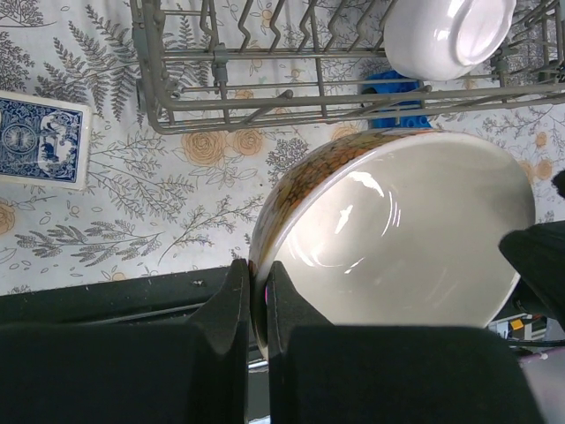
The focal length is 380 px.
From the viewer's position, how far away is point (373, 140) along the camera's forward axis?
4.82 inches

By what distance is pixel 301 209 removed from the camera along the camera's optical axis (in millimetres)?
113

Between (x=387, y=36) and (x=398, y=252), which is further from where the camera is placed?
(x=387, y=36)

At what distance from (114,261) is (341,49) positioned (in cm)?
29.5

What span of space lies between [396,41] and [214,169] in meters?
0.186

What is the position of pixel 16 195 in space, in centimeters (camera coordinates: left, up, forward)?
(20.7, 1.3, 28.5)

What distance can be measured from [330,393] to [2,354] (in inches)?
1.12

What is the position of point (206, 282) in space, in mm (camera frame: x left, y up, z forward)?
(71, -65, 349)

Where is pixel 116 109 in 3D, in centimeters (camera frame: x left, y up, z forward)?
(13.8, 8.4, 30.9)

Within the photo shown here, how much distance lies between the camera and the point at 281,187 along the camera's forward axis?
13.4cm

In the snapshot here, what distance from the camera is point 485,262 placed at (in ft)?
0.556

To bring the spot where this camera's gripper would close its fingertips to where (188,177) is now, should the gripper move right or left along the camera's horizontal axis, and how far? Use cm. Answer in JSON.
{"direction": "left", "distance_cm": 7.6}

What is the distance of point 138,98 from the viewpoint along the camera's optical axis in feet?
1.031

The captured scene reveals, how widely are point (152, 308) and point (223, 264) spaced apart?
7.4 cm

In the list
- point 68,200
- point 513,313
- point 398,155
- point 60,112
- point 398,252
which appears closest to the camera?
point 398,155

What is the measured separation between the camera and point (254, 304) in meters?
0.097

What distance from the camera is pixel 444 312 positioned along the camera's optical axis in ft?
0.590

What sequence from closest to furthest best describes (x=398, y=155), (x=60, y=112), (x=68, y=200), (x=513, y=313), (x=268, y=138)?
(x=398, y=155) < (x=60, y=112) < (x=68, y=200) < (x=268, y=138) < (x=513, y=313)

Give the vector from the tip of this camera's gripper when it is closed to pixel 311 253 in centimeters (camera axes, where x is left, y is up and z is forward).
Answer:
(-2.2, 0.0, 3.6)

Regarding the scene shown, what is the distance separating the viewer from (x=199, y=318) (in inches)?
3.42

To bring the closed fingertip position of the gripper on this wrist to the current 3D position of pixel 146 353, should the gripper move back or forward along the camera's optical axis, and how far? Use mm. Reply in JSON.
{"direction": "back", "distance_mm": 117}

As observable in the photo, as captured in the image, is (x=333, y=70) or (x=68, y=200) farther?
(x=333, y=70)

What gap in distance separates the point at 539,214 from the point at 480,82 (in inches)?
7.70

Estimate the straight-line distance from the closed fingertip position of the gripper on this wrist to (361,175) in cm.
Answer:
6.4

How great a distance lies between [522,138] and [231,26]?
38.4 centimetres

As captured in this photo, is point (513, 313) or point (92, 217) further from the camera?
point (513, 313)

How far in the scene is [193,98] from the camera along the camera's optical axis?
0.332 m
